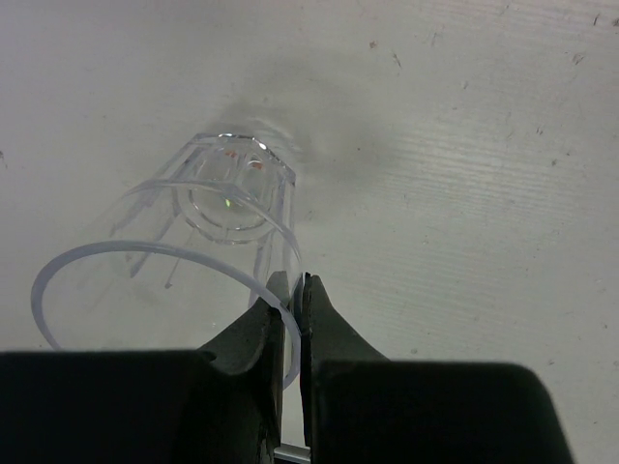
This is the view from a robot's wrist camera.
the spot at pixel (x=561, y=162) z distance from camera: 0.176 m.
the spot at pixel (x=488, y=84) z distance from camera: 0.164 m.
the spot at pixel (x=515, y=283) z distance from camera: 0.214 m.
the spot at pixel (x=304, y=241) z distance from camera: 0.221 m.
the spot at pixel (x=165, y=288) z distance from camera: 0.256 m.
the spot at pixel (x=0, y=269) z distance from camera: 0.275 m.
